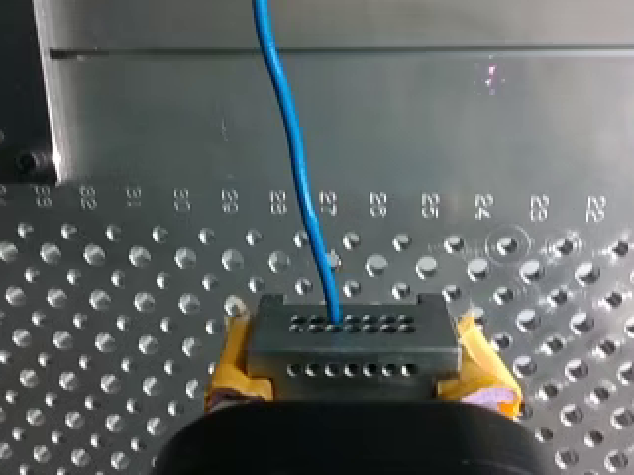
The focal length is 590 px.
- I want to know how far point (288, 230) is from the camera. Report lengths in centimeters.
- 24.0 centimetres
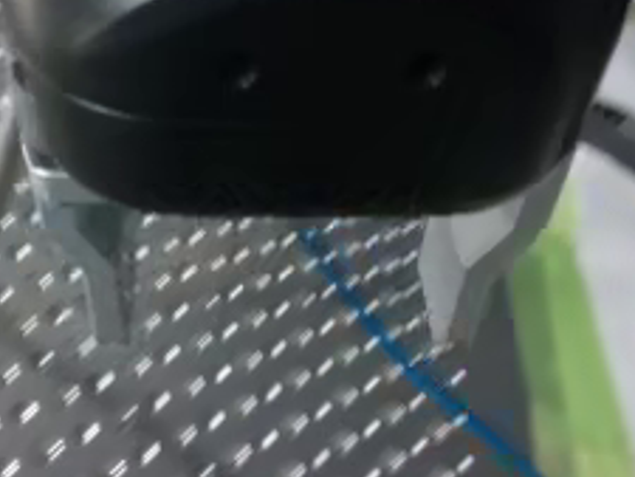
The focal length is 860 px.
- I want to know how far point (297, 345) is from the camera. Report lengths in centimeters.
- 32.3 centimetres
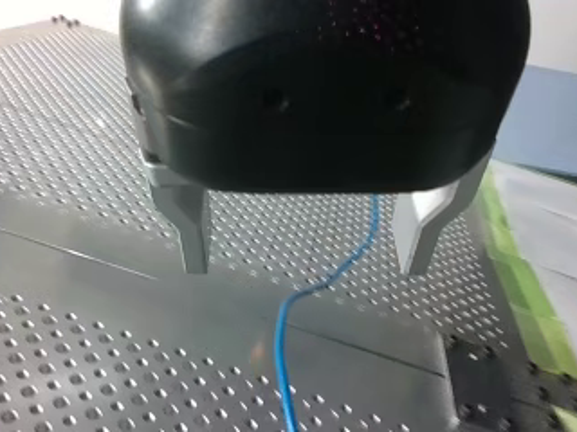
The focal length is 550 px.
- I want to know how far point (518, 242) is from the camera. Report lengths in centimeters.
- 72.5 centimetres
